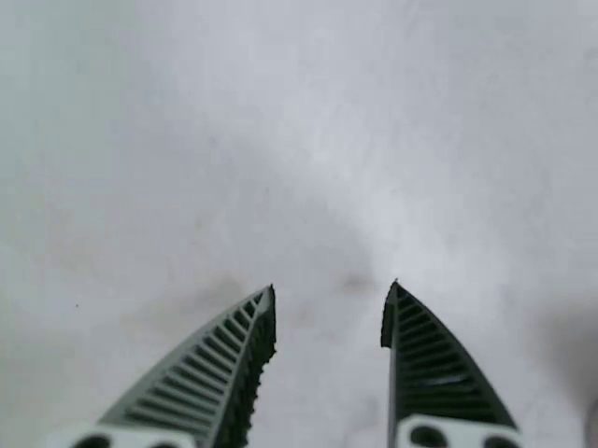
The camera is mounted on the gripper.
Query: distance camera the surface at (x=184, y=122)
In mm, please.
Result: 139
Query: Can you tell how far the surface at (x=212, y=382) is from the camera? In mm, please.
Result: 82
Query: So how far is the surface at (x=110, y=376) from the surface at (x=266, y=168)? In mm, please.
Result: 87
